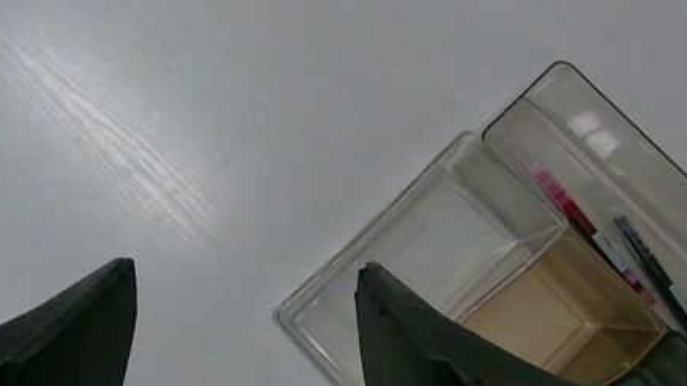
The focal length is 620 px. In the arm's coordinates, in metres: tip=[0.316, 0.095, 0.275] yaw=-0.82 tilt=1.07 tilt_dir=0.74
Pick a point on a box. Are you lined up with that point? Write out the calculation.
Box: pixel (437, 239)
Going straight down, the gripper lands at: (252, 301)
Error right in the picture ≈ 0.123 m
Error up in the picture ≈ 0.041 m
Picture right, in the arm's axes = (cos(yaw), sin(yaw)) = (cos(-0.82), sin(-0.82)) = (0.682, -0.731)
Picture up, in the arm's axes = (-sin(yaw), cos(yaw)) = (0.731, 0.682)
Move = error right * picture right + error up * picture up = 0.123 * (0.682, -0.731) + 0.041 * (0.731, 0.682) = (0.114, -0.062) m
Goal = tip + move = (0.316, 0.095) + (0.114, -0.062) = (0.430, 0.033) m
Length of the move = sqrt(0.114^2 + (-0.062)^2) = 0.130 m
Lined up (within 0.02 m)? 0.130 >= 0.02, so no
